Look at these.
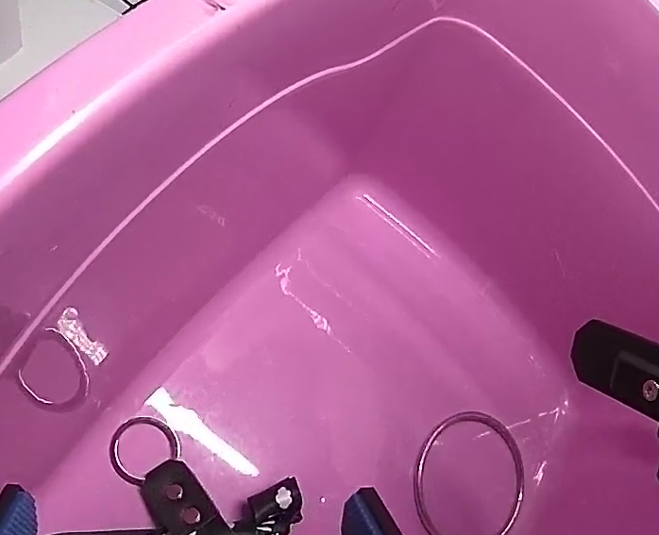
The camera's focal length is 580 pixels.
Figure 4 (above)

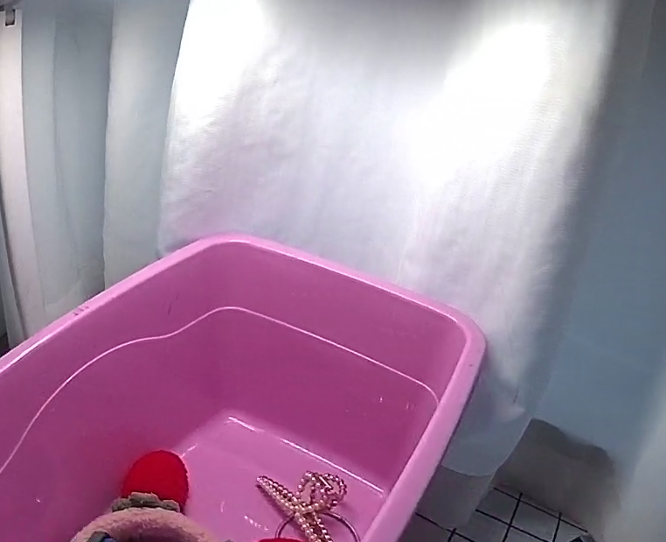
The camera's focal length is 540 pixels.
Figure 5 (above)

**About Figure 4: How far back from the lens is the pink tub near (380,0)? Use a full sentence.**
The depth of the pink tub near (380,0) is 15.1 centimeters.

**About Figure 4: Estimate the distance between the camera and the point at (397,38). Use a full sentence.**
Looking through the camera, the point at (397,38) is about 19.5 centimeters away.

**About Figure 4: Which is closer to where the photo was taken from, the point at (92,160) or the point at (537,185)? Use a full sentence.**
Between the point at (92,160) and the point at (537,185), the one that comes first in depth is the point at (92,160).

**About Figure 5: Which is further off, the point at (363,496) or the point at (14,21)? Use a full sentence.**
Depth comparison of the point at (363,496) and the point at (14,21): the farther is the point at (363,496).

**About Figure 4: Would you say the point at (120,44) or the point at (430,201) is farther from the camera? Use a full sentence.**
Of the point at (120,44) and the point at (430,201), the camera is farther from the point at (430,201).

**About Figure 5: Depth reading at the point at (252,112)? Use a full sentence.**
The point at (252,112) is at a depth of 39.3 centimeters.

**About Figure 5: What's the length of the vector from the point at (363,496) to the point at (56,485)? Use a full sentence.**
The actual distance between the point at (363,496) and the point at (56,485) is close to 26.1 centimeters.

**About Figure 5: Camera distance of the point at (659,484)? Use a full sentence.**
From where the picture was taken, the point at (659,484) is about 33.8 centimeters away.

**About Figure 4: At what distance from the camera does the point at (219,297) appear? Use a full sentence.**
Seen from the camera, the point at (219,297) lies at a depth of 25.3 centimeters.

